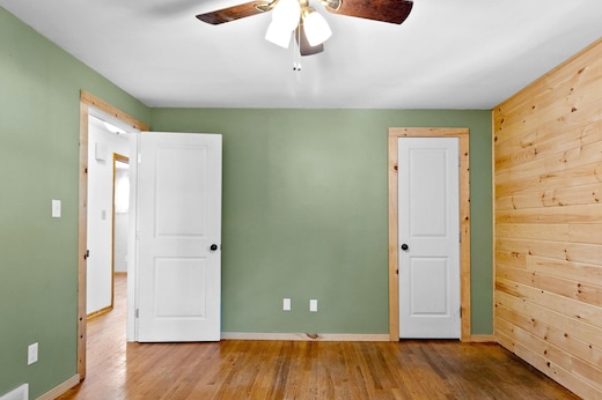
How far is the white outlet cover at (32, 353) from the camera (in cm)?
226.4
